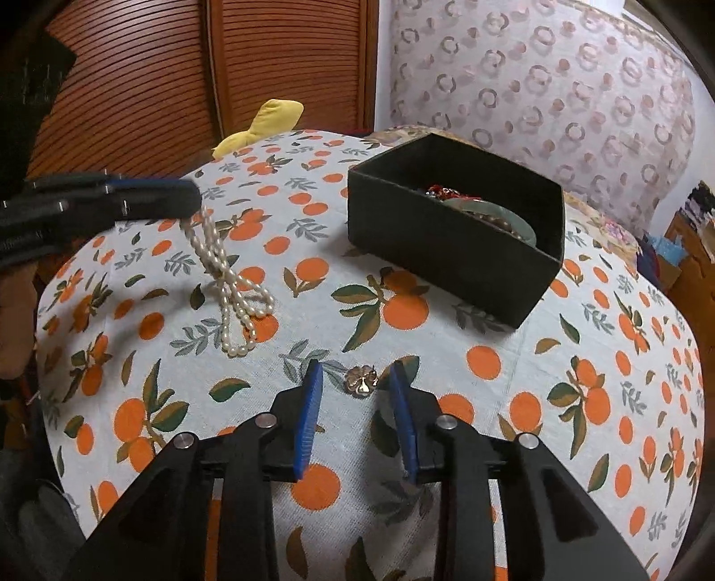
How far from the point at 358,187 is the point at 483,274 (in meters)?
0.087

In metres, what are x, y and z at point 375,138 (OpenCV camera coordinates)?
(0.080, -0.693, 1.017)

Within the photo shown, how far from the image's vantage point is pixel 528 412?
0.115 metres

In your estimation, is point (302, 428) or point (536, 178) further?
point (536, 178)

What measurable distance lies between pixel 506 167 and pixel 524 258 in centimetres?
12.7

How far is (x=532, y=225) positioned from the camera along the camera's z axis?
0.199 metres

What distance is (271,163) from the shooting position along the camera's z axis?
29.3 centimetres

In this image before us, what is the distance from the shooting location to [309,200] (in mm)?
232

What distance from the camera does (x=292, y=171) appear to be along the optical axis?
0.900 feet

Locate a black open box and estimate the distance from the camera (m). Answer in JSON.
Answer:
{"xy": [452, 264], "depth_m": 0.149}

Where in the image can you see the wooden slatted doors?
(178, 80)

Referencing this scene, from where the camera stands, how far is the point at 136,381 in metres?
0.119

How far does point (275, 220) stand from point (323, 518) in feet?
0.676

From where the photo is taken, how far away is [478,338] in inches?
5.66

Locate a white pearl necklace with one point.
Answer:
[233, 286]

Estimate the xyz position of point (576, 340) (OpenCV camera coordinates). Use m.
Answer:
(0.149, 0.026, 0.141)

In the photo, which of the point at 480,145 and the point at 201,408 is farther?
the point at 480,145

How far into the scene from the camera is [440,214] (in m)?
0.131

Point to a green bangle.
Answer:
(513,219)

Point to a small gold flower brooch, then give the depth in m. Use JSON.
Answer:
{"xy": [362, 380], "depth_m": 0.128}

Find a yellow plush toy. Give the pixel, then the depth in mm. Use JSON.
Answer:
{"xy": [264, 125], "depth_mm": 470}

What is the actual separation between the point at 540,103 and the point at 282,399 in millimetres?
2104
